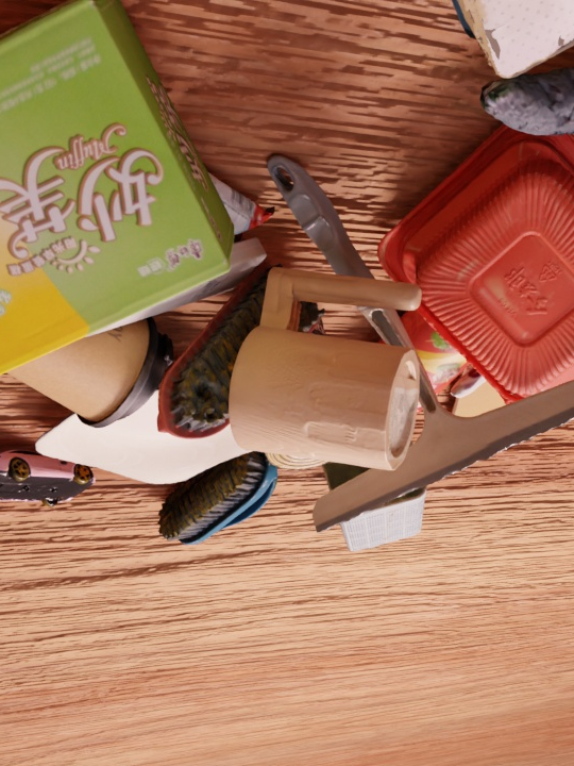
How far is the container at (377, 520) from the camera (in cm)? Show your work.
Edge pixels: (329, 489), (424, 489)
True span across the line of sight ≈ 9.5 cm
Span in the image = 424 - 329 = 95 px
Focal length ≈ 980 px
Depth = focal length * true span / span in the image = 980 * 9.5 / 95 = 98.0 cm
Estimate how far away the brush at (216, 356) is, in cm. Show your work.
Edge pixels: (168, 433), (304, 301)
True span across the line of sight ≈ 13.8 cm
Span in the image = sqrt((304 - 168)^2 + (433 - 301)^2) = 190 px
Depth = focal length * true span / span in the image = 980 * 13.8 / 190 = 71.2 cm
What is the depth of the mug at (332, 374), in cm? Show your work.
Edge pixels: (324, 274), (324, 462)
True span across the line of sight ≈ 12.2 cm
Span in the image = 462 - 274 = 188 px
Depth = focal length * true span / span in the image = 980 * 12.2 / 188 = 63.6 cm
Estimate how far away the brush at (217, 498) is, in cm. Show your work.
Edge pixels: (159, 527), (277, 469)
True span across the line of sight ≈ 12.6 cm
Span in the image = sqrt((277 - 159)^2 + (527 - 469)^2) = 131 px
Depth = focal length * true span / span in the image = 980 * 12.6 / 131 = 94.3 cm
